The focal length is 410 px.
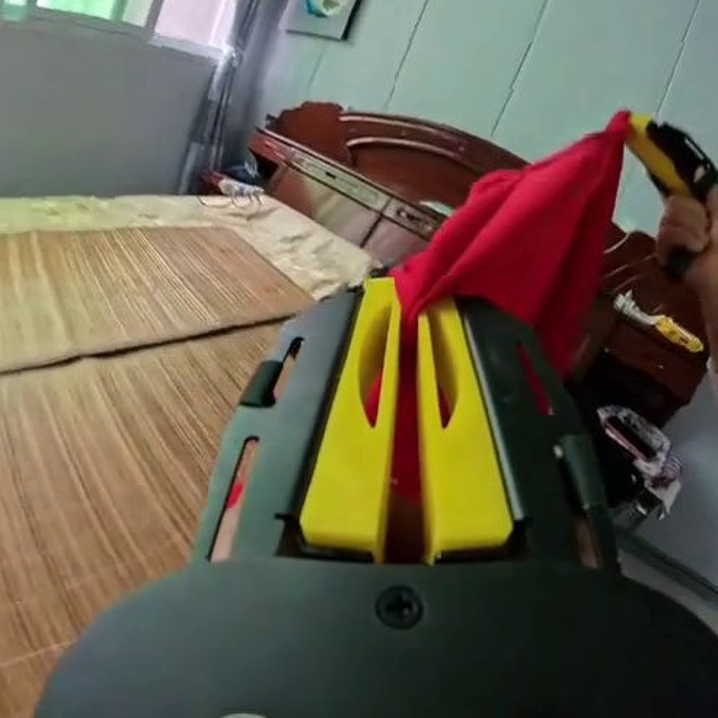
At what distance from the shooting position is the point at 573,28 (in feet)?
3.934

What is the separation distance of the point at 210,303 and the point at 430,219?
3.255 feet

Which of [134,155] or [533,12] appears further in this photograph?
[134,155]

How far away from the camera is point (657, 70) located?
1061 mm

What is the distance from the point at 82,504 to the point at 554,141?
1927mm

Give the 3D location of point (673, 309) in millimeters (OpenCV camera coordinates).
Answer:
(1156, -142, 1225)

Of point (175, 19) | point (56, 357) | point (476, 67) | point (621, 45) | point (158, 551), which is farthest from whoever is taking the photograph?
point (175, 19)

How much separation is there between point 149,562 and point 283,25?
3037 mm

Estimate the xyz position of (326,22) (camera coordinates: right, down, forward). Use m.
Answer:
(-0.248, -2.027, 1.956)

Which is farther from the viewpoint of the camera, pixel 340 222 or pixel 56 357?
pixel 340 222

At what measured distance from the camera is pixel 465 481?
72mm

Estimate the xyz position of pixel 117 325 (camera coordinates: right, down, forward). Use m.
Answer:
(-0.647, -0.068, 0.996)

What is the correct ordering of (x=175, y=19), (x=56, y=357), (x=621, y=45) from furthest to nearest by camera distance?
(x=175, y=19), (x=621, y=45), (x=56, y=357)

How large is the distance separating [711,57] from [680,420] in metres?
1.509

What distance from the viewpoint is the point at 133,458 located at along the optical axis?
0.734 m

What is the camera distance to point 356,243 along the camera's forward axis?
1854 mm

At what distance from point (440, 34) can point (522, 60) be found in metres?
0.479

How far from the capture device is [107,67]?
1.759m

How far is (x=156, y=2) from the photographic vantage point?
5.640 feet

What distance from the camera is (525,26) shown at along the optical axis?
4.343 ft

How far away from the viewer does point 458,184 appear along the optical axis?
169.1cm

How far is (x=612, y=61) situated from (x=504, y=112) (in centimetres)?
53.6

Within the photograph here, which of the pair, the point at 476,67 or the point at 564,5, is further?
the point at 476,67
